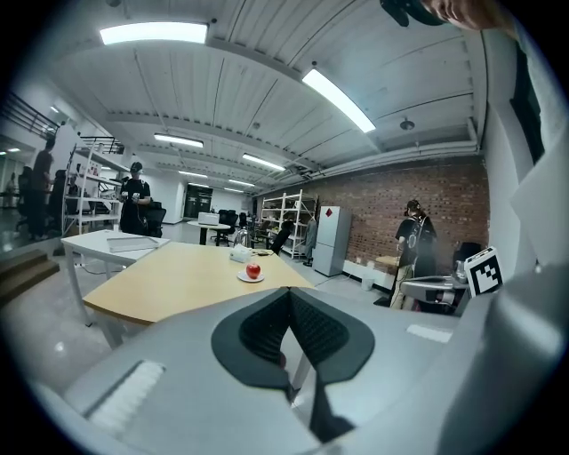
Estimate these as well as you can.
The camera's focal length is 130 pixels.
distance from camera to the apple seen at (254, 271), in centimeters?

67.5 centimeters

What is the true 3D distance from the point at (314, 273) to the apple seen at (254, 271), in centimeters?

246.8 centimeters

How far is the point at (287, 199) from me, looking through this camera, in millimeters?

4769 millimeters

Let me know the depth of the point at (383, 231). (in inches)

90.5 inches

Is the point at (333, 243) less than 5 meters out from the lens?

Yes

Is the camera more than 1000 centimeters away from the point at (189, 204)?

No

